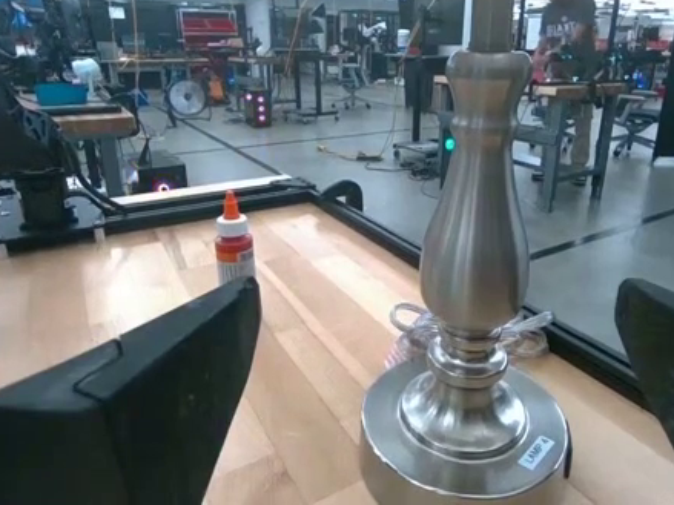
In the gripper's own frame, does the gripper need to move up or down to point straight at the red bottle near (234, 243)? down
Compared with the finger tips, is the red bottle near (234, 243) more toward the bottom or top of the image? top
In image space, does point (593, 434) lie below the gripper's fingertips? yes
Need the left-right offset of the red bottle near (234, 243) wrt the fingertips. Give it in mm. 151 mm to the left
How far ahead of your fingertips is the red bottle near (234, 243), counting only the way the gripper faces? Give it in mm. 334 mm
